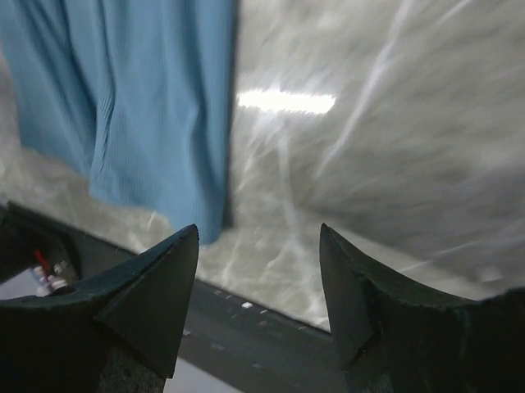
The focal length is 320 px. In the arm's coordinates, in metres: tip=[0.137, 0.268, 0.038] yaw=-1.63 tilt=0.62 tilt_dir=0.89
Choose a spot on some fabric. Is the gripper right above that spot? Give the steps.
Fabric: pixel (123, 83)
Where the gripper would land: (286, 206)
Offset right in the image ≈ -0.095 m
Offset up in the image ≈ 0.055 m
Image right, in the arm's axes = (cos(yaw), sin(yaw)) = (cos(-1.63), sin(-1.63)) = (-0.059, -0.998)
Image up, in the arm's axes = (-sin(yaw), cos(yaw)) = (0.998, -0.059)
Move = offset right * image right + offset up * image up = -0.095 * (-0.059, -0.998) + 0.055 * (0.998, -0.059) = (0.060, 0.092) m
New position = tip + move = (0.137, 0.268) + (0.060, 0.092) = (0.197, 0.360) m
Length of the move = sqrt(0.060^2 + 0.092^2) = 0.110 m
Lined up (within 0.02 m)? 0.110 >= 0.02, so no
